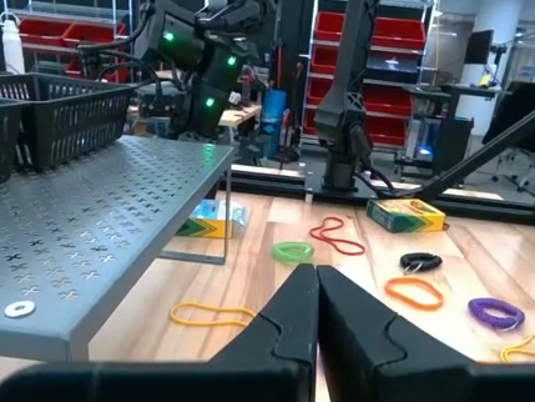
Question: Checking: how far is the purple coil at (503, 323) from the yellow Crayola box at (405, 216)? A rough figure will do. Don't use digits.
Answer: twenty-four centimetres

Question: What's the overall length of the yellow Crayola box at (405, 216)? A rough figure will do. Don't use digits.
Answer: twelve centimetres

